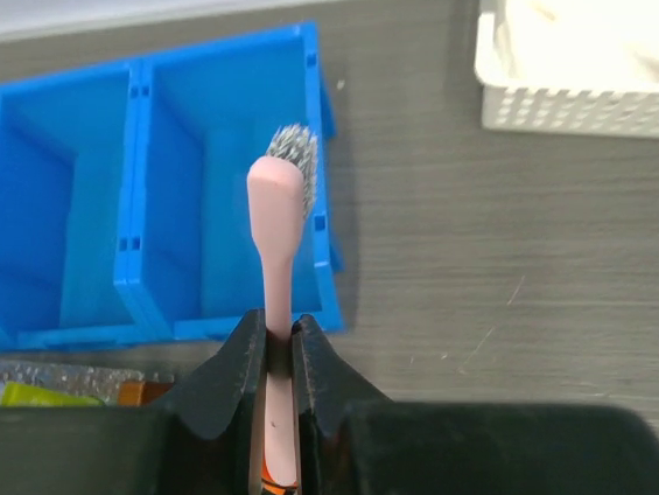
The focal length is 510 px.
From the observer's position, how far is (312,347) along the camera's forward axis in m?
0.111

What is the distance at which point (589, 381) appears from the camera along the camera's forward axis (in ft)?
1.318

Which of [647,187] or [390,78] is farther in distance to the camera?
[390,78]

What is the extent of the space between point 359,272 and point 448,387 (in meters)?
0.121

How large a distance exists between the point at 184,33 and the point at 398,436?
625 mm

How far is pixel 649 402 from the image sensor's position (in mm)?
392

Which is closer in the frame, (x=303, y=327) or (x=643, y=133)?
(x=303, y=327)

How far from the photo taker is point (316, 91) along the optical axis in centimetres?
38.8

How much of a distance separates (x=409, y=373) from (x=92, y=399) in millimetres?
250

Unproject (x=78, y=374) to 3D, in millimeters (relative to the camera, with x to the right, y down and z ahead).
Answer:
(-191, 96, 366)

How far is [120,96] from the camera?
0.452 meters

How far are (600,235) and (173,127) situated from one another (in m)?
0.377

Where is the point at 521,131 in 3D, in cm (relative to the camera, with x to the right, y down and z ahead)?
(17.2, -10.4, 47.1)

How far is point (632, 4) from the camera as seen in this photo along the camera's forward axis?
0.404 metres

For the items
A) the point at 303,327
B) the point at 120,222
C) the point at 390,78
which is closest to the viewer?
the point at 303,327

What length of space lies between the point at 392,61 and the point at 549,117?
162 mm

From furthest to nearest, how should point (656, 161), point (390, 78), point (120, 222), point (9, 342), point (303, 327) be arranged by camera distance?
1. point (390, 78)
2. point (656, 161)
3. point (9, 342)
4. point (120, 222)
5. point (303, 327)

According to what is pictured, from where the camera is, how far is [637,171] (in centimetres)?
44.6

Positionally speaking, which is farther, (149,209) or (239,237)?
(239,237)

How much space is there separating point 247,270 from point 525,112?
0.276 m

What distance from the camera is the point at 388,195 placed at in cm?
47.2

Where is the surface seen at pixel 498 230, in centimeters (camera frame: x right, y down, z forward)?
(14.4, -1.4, 44.7)

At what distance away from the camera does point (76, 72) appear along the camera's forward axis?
1.420ft
